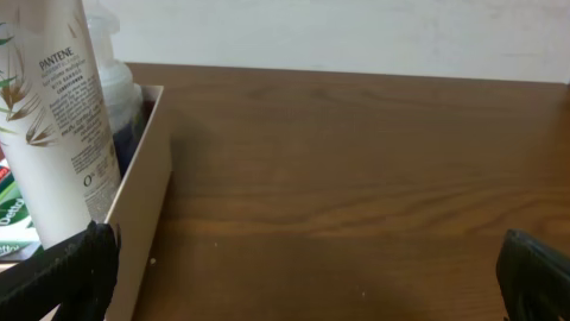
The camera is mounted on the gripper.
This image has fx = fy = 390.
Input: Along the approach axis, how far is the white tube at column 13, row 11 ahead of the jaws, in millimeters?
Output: Approx. 91 mm
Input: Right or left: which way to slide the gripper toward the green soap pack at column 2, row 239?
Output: Left
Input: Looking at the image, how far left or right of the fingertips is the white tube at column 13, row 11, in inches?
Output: Left: 5 in
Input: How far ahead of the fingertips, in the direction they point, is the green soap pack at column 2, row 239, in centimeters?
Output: Approx. 13 cm
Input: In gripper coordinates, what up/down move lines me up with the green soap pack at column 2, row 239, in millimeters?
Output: Down: 113 mm
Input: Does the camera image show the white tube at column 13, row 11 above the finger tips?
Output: Yes
